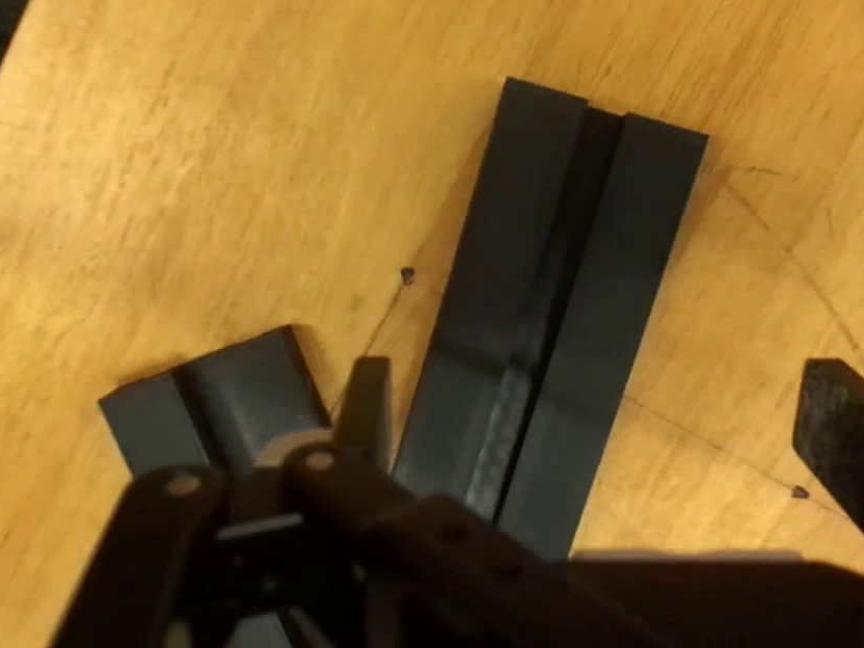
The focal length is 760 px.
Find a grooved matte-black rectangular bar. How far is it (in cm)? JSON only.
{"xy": [660, 151], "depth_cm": 23.1}
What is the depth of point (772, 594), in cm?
9.0
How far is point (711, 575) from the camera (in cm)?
9.3
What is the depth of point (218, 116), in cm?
24.3
